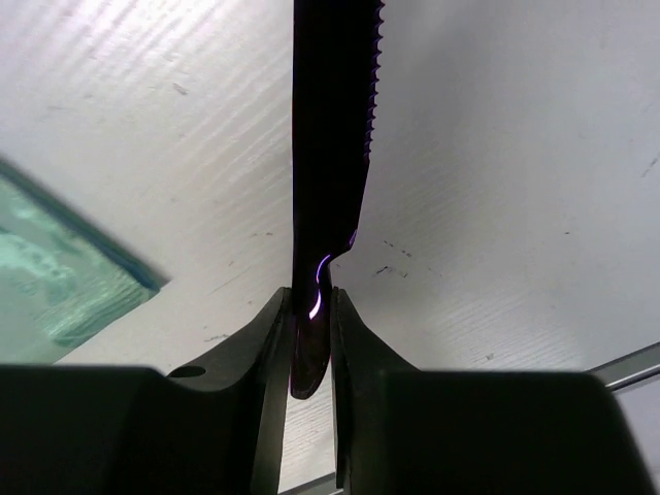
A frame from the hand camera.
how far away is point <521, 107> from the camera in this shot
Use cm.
~13.6 centimetres
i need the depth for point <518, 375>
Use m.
~0.034 metres
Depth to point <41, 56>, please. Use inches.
~4.8 inches
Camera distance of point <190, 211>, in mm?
~154 millimetres
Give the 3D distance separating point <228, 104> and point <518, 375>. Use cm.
~12.5 centimetres
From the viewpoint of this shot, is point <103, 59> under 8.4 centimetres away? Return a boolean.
false
